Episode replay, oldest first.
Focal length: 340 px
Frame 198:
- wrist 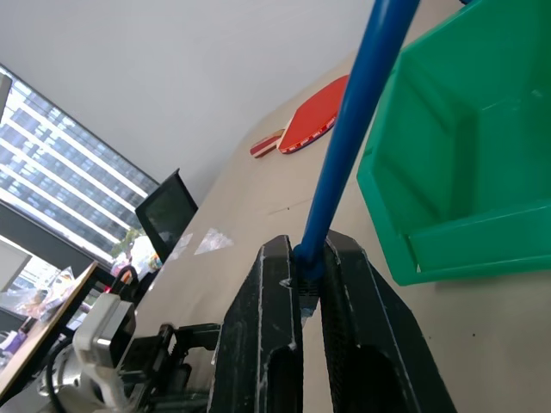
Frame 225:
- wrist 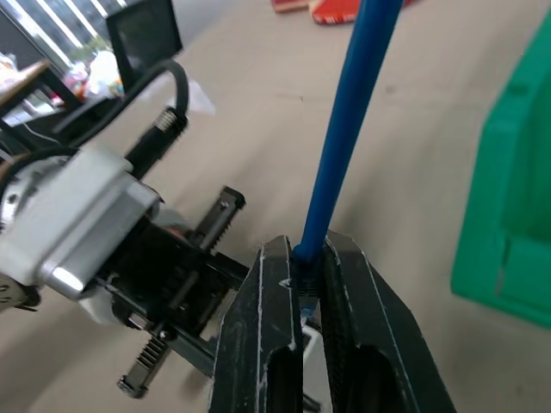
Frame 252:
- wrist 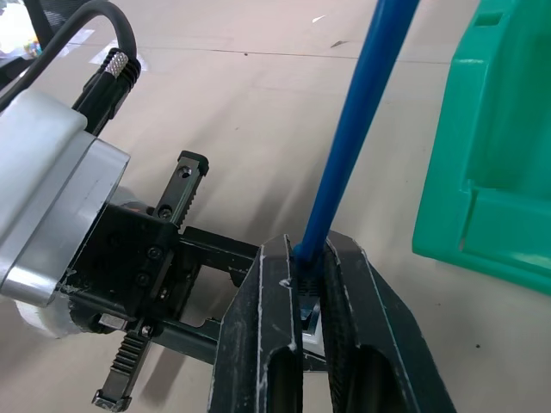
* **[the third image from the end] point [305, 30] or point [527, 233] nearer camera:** Point [527, 233]
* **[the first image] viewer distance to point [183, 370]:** 12 inches
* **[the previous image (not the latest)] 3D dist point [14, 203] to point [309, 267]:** 5 inches
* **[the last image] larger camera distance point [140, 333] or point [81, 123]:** Point [140, 333]
